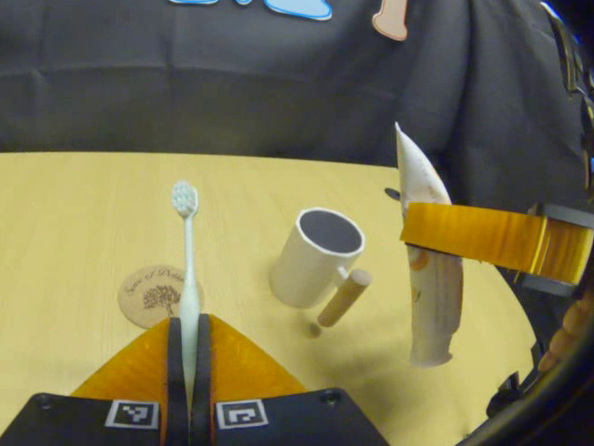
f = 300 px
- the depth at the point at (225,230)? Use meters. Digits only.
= 0.421
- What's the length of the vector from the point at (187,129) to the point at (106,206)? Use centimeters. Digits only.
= 34.3
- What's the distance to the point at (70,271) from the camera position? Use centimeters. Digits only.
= 25.5
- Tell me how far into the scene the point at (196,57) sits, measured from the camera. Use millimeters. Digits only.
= 520
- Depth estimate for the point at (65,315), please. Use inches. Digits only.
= 8.3
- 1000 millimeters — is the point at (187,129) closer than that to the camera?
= yep
